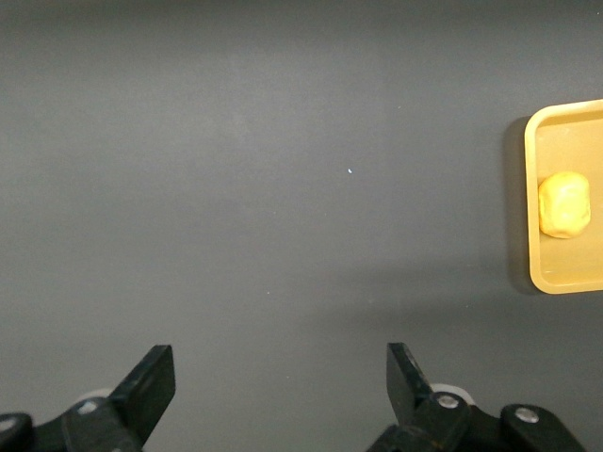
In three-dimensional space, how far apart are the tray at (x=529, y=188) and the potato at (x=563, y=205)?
About 4.6 centimetres
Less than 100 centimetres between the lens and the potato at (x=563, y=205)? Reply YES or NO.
YES
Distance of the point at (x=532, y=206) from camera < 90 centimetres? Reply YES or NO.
YES
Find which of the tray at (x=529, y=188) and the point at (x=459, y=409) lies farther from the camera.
The tray at (x=529, y=188)
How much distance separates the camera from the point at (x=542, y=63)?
About 50.4 centimetres
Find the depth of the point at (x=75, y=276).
About 58.9 centimetres
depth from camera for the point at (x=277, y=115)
About 53.5 centimetres
